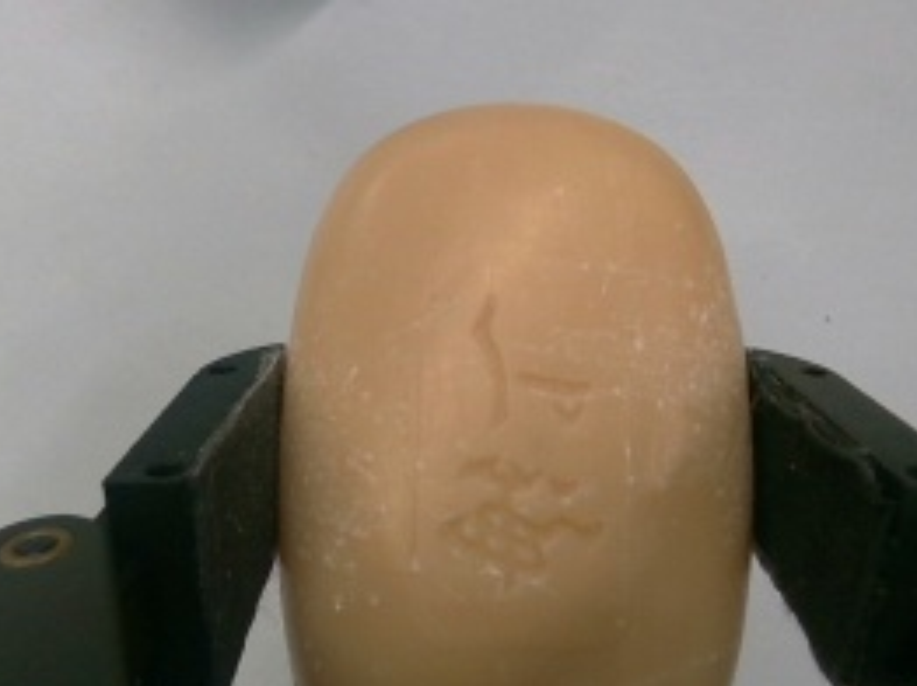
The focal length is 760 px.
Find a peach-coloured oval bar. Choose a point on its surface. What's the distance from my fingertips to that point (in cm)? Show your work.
Where the fingertips would meet: pixel (495, 387), depth ≈ 10.8 cm
Peach-coloured oval bar: pixel (516, 414), depth ≈ 8.5 cm
Forward = object depth - fingertip depth = 8.5 - 10.8 = -2.3 cm
Right of the fingertips ≈ 0.1 cm
Down from the fingertips ≈ 0.4 cm
Distance = √(forward² + right² + down²) = √((-2.3)² + 0.1² + 0.4²) = 2.3 cm
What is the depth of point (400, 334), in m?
0.089
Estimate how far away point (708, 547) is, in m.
0.089
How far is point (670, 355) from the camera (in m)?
0.090
